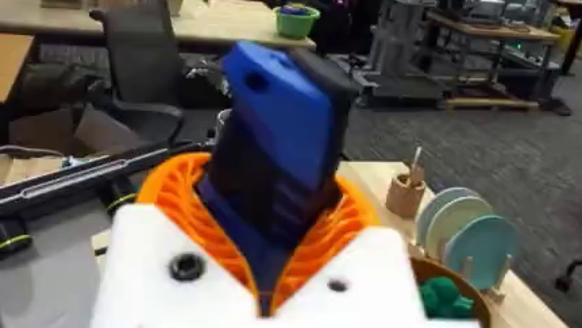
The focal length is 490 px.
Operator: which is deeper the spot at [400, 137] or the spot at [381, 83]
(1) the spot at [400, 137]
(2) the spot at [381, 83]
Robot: 2
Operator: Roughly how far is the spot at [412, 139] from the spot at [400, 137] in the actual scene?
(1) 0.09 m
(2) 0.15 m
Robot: 1
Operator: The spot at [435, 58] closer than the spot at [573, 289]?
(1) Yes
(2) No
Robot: 2
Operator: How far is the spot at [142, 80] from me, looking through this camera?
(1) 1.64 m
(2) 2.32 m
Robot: 1
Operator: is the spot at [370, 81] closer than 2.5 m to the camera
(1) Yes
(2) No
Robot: 2
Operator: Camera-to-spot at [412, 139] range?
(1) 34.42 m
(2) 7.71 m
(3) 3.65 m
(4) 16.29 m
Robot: 3
